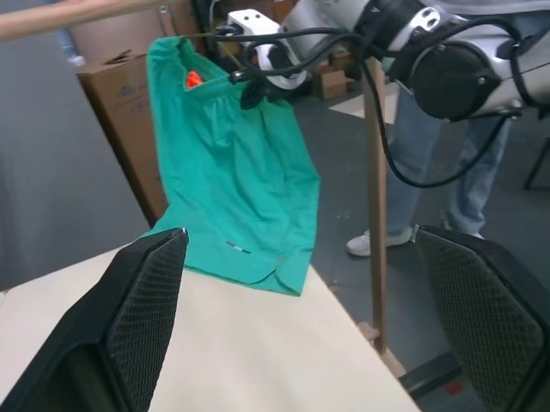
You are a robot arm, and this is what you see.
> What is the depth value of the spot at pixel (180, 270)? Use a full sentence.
Relative to the camera, the spot at pixel (180, 270) sits at a depth of 9.8 centimetres.
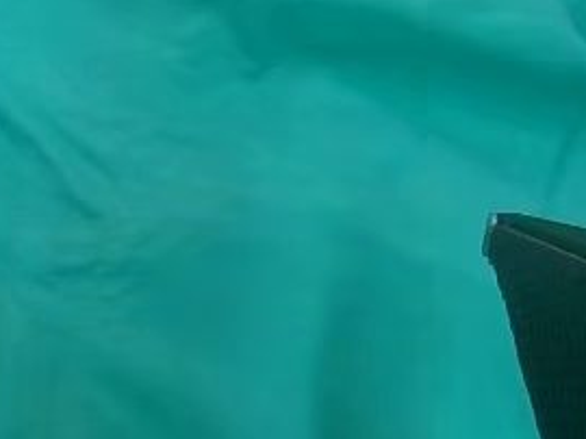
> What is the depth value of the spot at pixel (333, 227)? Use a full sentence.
Relative to the camera, the spot at pixel (333, 227) sits at a depth of 17.5 centimetres.
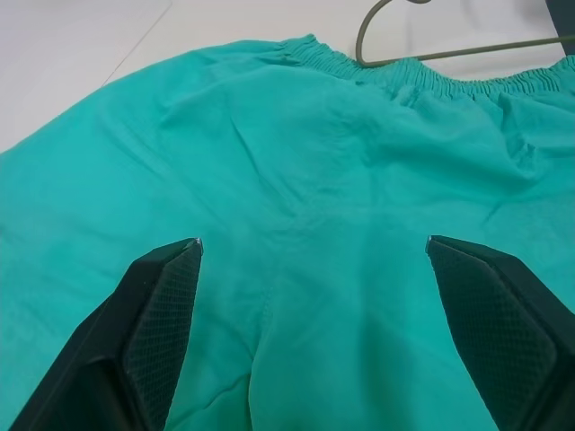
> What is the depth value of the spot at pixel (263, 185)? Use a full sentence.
Relative to the camera, the spot at pixel (263, 185) sits at a depth of 20.1 centimetres.
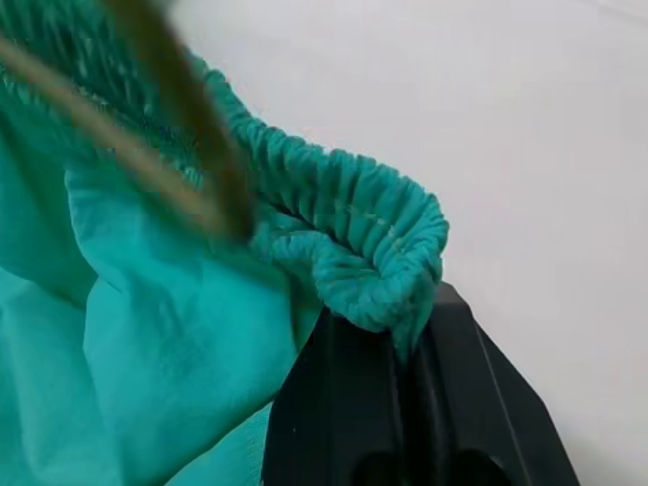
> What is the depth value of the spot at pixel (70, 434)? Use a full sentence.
Relative to the camera, the spot at pixel (70, 434) sits at a depth of 11.0 centimetres.
